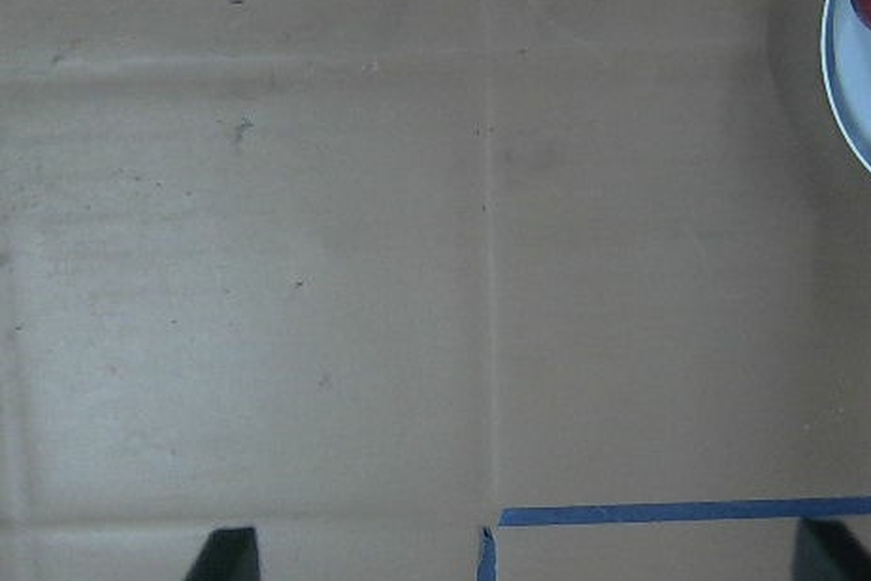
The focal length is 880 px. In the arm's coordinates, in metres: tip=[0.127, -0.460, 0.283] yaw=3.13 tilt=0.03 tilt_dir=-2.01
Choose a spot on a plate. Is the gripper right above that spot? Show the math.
Plate: pixel (868, 97)
Spot straight below the gripper: (479, 301)
Offset right in the image ≈ 0.188 m
Offset up in the image ≈ 0.097 m
Image right, in the arm's axes = (cos(yaw), sin(yaw)) = (cos(3.13), sin(3.13)) = (-1.000, 0.012)
Image up, in the arm's axes = (-sin(yaw), cos(yaw)) = (-0.012, -1.000)
Move = offset right * image right + offset up * image up = 0.188 * (-1.000, 0.012) + 0.097 * (-0.012, -1.000) = (-0.189, -0.095) m
Goal = tip + move = (0.127, -0.460) + (-0.189, -0.095) = (-0.062, -0.555) m
Distance to move = sqrt((-0.189)^2 + (-0.095)^2) = 0.212 m
Lined up (within 0.02 m)? 0.212 >= 0.02, so no
